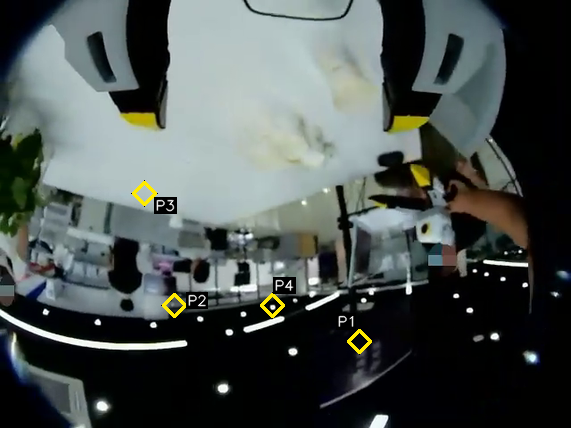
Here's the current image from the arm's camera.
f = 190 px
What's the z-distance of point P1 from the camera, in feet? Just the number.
1.7

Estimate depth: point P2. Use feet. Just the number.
15.3

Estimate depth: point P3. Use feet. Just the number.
2.3

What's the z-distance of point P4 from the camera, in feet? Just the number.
19.3

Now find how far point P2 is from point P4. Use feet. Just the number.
10.6

